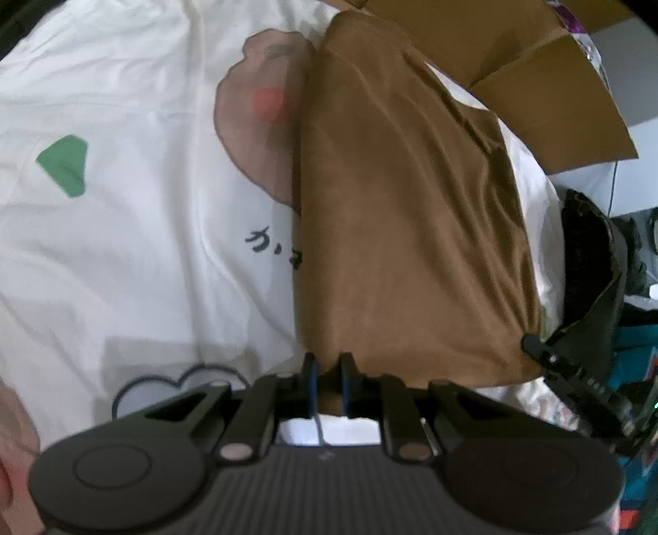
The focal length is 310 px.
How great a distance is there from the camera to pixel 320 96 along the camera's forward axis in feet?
0.64

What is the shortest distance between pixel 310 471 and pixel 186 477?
0.03m

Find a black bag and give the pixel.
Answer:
(592, 247)

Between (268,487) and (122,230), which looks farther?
(122,230)

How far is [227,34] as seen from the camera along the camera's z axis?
0.19 metres

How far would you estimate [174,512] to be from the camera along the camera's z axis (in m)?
0.04

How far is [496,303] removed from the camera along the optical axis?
0.25 metres

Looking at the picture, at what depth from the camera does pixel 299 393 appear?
3.93 inches

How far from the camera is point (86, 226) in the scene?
132 mm

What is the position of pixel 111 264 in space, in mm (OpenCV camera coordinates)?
(-124, -13, 139)

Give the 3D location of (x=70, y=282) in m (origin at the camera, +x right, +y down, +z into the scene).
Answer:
(-0.147, -0.002, 0.125)

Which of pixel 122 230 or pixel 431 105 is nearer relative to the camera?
pixel 122 230

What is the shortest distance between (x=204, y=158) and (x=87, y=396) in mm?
164

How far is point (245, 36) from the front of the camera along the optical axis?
0.20m

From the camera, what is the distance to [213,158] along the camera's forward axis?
0.581 feet

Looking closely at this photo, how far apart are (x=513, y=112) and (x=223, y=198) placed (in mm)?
455

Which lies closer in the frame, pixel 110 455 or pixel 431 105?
pixel 110 455

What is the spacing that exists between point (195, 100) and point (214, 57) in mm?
54

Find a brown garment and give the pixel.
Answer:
(411,214)

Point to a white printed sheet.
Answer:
(123, 247)
